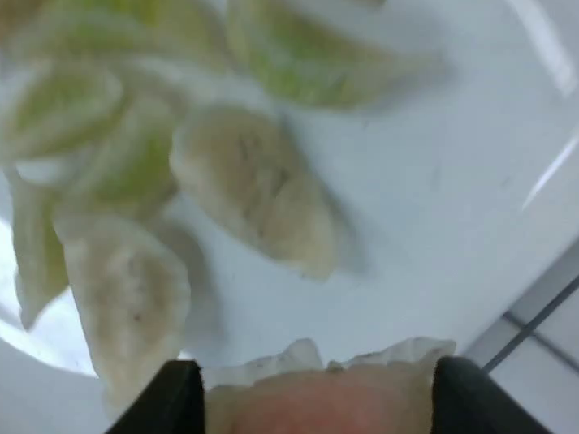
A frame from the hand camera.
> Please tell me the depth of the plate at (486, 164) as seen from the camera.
Approx. 20.7 cm.
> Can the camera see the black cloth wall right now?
No.
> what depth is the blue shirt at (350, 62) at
No blue shirt in view.
